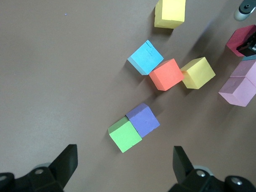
> How far into the scene is the green cube at pixel (124, 134), counting from the camera?
40.1 centimetres
> So is the green cube at pixel (124, 134) left of the fingers, or right of them?
left
